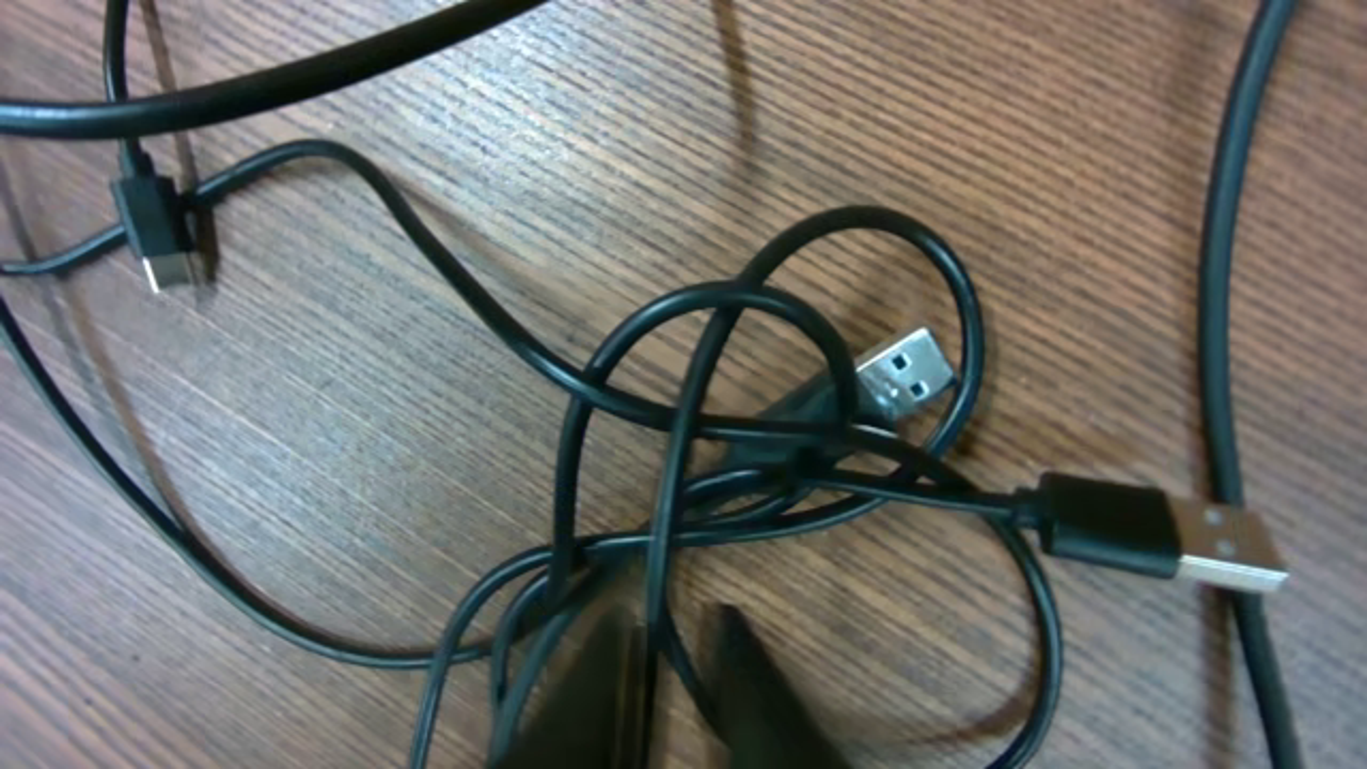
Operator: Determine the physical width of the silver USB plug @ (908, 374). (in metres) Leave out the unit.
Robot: 0.015
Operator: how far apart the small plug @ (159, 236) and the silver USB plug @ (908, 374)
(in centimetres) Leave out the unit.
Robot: 14.8
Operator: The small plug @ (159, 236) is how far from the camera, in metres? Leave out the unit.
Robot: 0.139
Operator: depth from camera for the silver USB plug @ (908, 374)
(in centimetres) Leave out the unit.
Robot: 11.3
